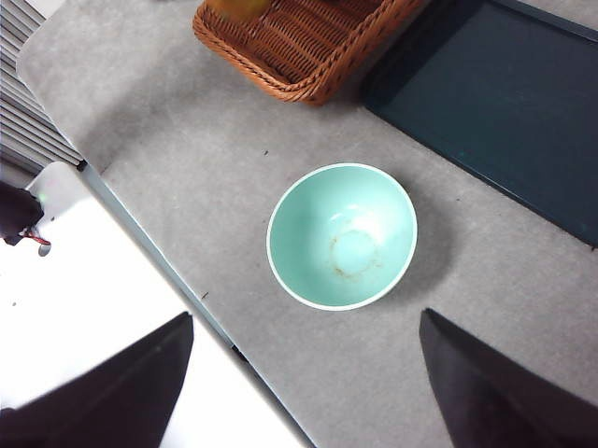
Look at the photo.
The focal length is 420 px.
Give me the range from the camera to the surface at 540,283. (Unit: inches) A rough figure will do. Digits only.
13
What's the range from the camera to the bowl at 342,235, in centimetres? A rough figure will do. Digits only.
38
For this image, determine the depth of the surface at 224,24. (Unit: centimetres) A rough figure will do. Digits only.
47
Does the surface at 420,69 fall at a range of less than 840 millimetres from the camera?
Yes
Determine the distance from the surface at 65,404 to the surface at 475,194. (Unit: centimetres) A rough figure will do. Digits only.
34
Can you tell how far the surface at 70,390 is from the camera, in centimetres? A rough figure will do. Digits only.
8
